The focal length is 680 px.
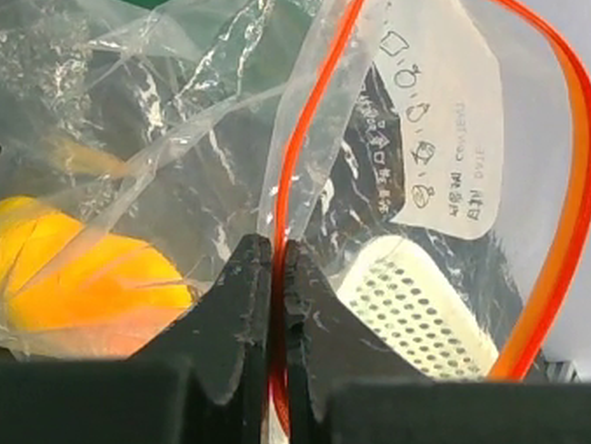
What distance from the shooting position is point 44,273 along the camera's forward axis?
11.31 inches

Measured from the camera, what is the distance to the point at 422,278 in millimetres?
472

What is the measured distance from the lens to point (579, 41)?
69.1cm

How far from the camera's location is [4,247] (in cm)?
28.6

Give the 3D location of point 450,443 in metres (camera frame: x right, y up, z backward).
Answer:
(0.008, -0.011, -0.035)

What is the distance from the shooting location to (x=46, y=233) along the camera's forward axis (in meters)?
0.289

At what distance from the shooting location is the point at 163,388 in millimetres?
37

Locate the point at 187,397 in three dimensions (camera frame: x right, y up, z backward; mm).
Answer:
(-6, -10, -38)

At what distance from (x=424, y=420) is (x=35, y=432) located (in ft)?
0.065

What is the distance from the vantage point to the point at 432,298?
48.6 cm

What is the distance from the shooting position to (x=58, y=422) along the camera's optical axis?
1.41 inches

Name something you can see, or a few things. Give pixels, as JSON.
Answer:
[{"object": "bag", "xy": [193, 116]}]
